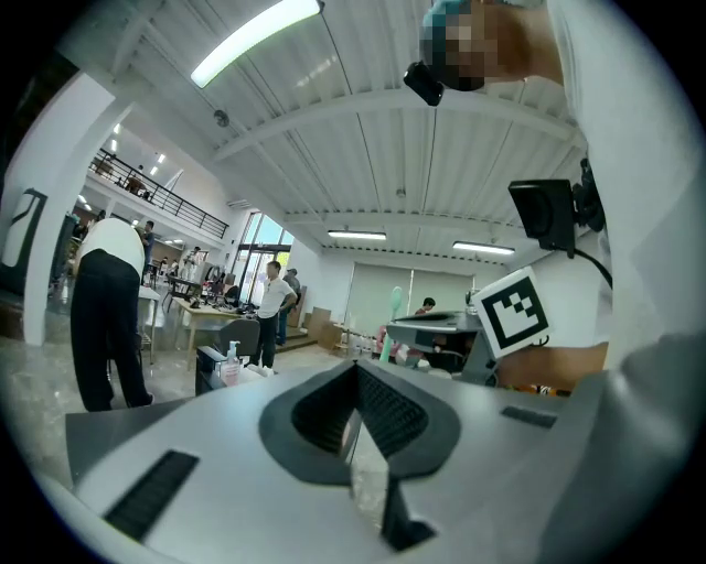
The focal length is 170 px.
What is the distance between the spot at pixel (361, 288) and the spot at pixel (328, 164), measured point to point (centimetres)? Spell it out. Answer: three hundred seventeen centimetres
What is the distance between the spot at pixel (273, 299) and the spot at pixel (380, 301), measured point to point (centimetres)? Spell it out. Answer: two hundred eighty-six centimetres
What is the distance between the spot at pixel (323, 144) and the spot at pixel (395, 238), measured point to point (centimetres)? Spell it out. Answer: two hundred fifty-three centimetres
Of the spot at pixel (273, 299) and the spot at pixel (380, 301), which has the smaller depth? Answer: the spot at pixel (273, 299)
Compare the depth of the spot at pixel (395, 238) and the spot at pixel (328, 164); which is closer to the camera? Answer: the spot at pixel (328, 164)
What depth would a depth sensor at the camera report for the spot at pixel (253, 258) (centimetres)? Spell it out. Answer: four hundred eighty centimetres
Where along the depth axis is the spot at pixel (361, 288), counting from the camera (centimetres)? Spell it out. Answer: four hundred fifty centimetres
